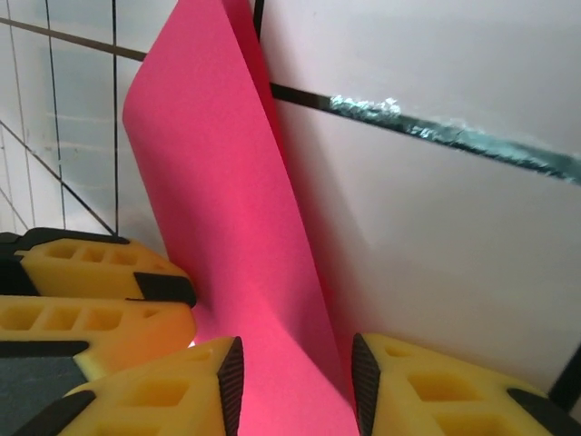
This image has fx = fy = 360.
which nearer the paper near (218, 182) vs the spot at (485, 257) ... spot at (485, 257)
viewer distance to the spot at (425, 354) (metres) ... 0.076
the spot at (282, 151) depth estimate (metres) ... 0.099
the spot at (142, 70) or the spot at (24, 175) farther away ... spot at (24, 175)
